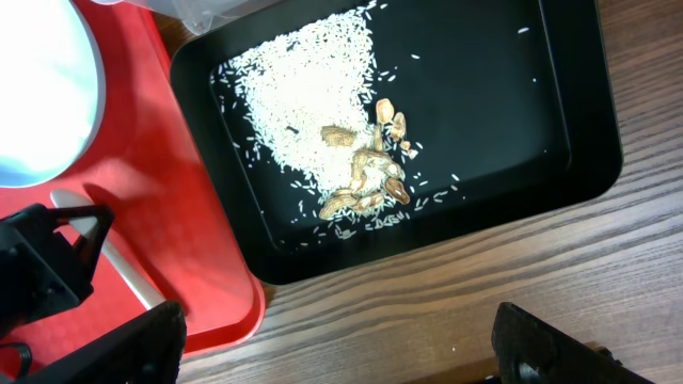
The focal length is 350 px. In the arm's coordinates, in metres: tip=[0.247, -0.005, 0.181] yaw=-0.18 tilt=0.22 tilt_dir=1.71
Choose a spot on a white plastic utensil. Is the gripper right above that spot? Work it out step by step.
White plastic utensil: pixel (67, 198)
Going straight down, the gripper lands at: (355, 185)
Error right in the image ≈ -0.252 m
Error up in the image ≈ -0.019 m
Image right, in the arm's axes = (cos(yaw), sin(yaw)) = (cos(-0.18), sin(-0.18)) = (0.984, -0.179)
Image up, in the arm's axes = (-sin(yaw), cos(yaw)) = (0.179, 0.984)
Move = error right × image right + error up × image up = -0.252 × (0.984, -0.179) + (-0.019) × (0.179, 0.984) = (-0.251, 0.026) m
New position = tip + move = (0.247, -0.005) + (-0.251, 0.026) = (-0.004, 0.021) m
Distance to move = √((-0.251)² + 0.026²) = 0.252 m
Lined up (within 0.02 m)? 0.252 ≥ 0.02, so no
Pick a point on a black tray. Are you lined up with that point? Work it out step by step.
Black tray: pixel (502, 96)
Going straight down, the gripper lands at: (355, 185)
Error right in the image ≈ 0.106 m
Error up in the image ≈ 0.069 m
Image right, in the arm's axes = (cos(yaw), sin(yaw)) = (cos(-0.18), sin(-0.18)) = (0.984, -0.179)
Image up, in the arm's axes = (-sin(yaw), cos(yaw)) = (0.179, 0.984)
Move = error right × image right + error up × image up = 0.106 × (0.984, -0.179) + 0.069 × (0.179, 0.984) = (0.117, 0.049) m
New position = tip + move = (0.247, -0.005) + (0.117, 0.049) = (0.364, 0.044) m
Distance to move = √(0.117² + 0.049²) = 0.127 m
Lined up (within 0.02 m)? 0.127 ≥ 0.02, so no
